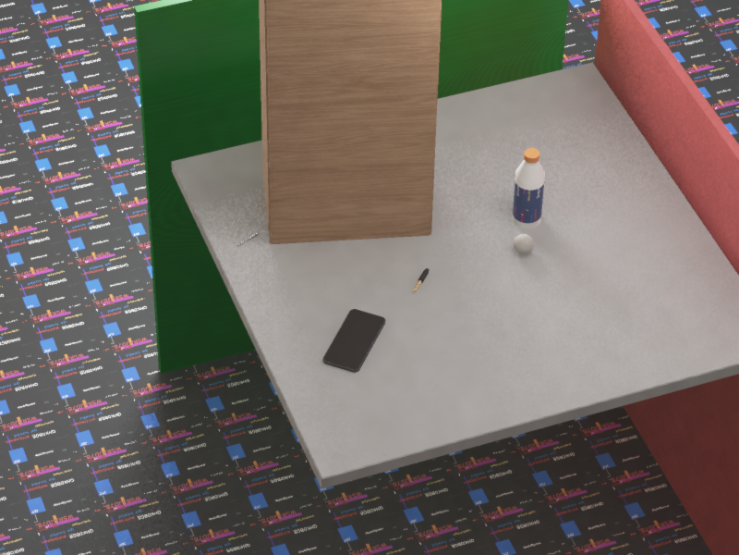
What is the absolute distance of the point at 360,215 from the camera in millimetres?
4719

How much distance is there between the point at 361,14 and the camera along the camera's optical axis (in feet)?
14.351

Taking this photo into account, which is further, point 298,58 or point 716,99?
point 716,99

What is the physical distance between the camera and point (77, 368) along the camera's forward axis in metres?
5.579

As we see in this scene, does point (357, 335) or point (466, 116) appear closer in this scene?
point (357, 335)

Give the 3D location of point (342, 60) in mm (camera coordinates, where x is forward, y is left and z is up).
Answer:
(4445, 50, 395)

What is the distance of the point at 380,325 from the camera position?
4587 mm

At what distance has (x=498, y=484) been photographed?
17.550 feet

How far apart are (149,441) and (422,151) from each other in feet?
3.829

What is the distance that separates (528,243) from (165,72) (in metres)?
0.844

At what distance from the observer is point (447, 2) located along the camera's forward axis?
201.51 inches

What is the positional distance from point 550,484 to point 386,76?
125.2cm

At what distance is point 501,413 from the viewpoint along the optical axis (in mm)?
4442

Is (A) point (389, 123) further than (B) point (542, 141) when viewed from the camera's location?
No

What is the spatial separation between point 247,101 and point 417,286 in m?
0.681

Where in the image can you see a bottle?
(528,191)

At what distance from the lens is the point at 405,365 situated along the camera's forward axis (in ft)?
14.845

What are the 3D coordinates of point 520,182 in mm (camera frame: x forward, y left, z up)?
(4718, -292, 183)
